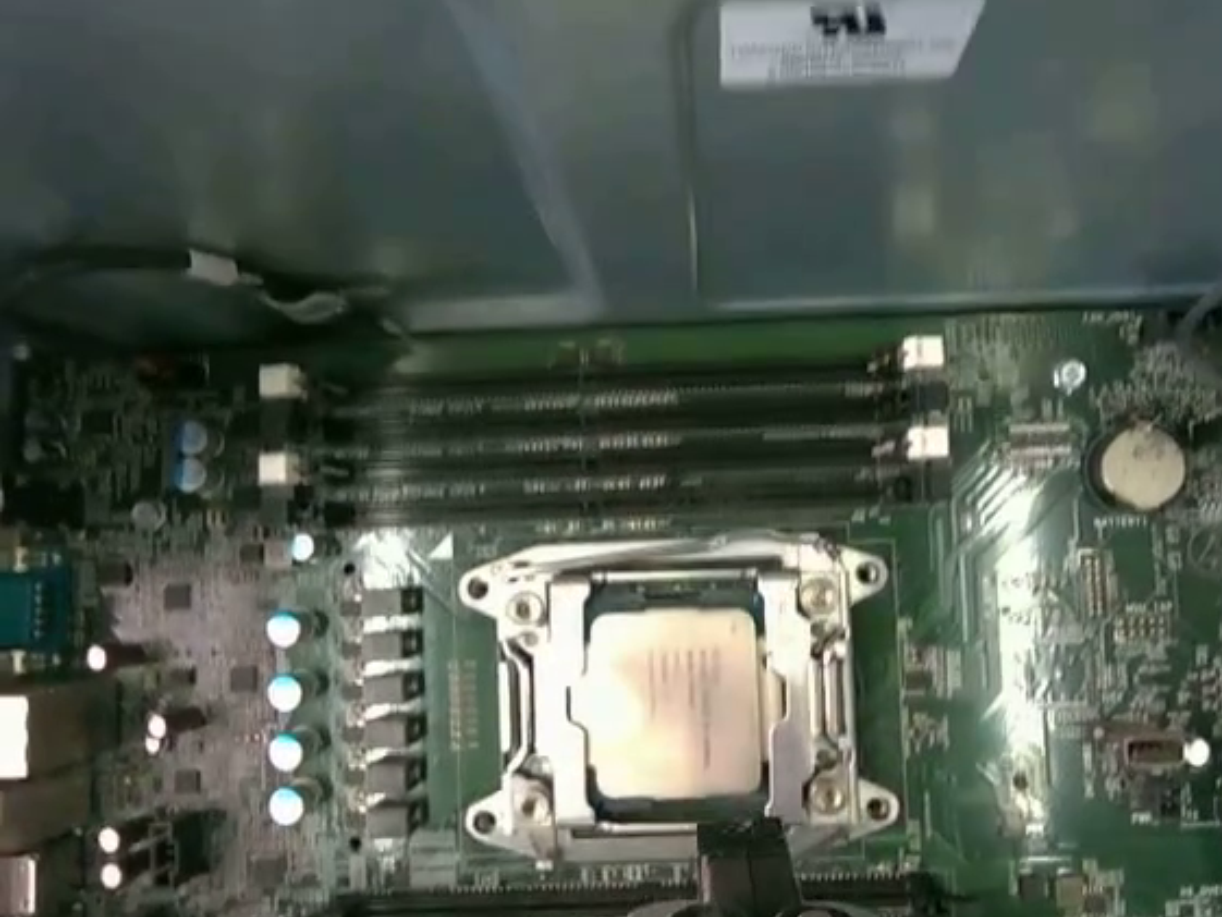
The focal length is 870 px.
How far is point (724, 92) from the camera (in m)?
0.11
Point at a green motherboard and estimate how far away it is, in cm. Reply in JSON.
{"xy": [1066, 621], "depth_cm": 20.8}
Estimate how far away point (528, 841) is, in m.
0.20
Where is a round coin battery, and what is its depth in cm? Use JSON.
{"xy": [1131, 462], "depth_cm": 20.4}
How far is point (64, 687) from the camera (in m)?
0.19
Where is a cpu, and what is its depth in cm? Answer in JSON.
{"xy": [678, 719], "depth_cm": 20.0}
